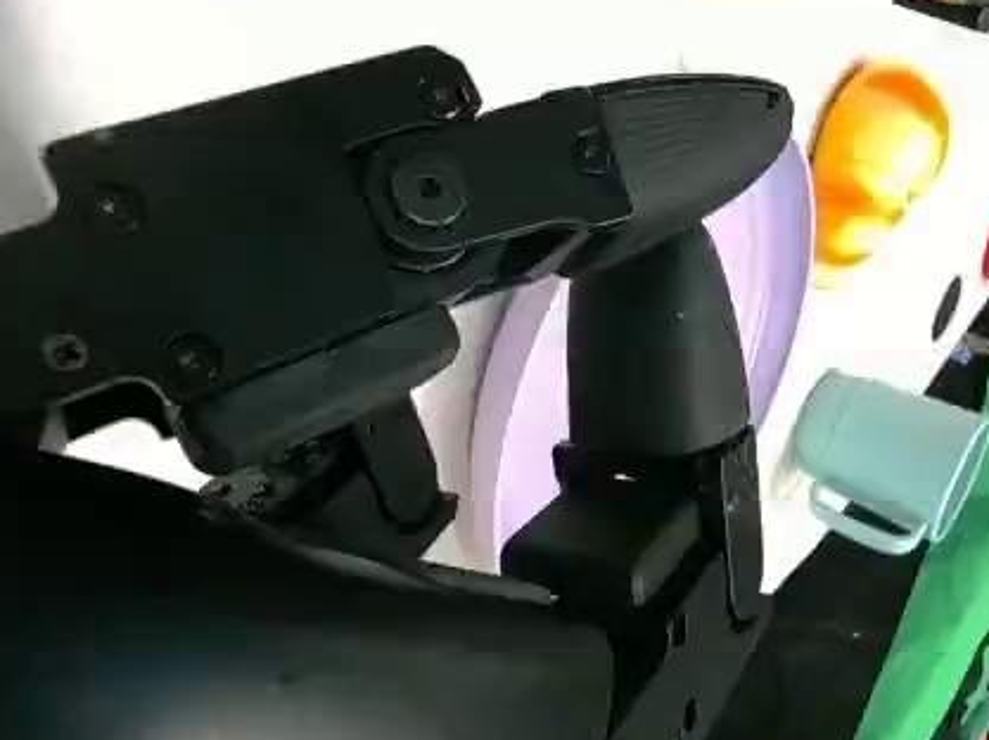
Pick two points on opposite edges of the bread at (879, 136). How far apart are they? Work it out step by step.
True size ≈ 8.1 cm
Endpoints: (879, 60), (879, 245)
Size in pixels = 245 - 60 = 185 px
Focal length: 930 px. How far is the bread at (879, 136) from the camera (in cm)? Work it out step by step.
Depth = focal length * true size / size in pixels = 930 * 8.1 / 185 = 40.7 cm
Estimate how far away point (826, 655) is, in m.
0.936
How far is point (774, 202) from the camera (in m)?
0.365
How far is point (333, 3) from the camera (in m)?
0.190
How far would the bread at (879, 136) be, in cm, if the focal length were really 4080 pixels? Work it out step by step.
Depth = focal length * true size / size in pixels = 4080 * 8.1 / 185 = 178.6 cm
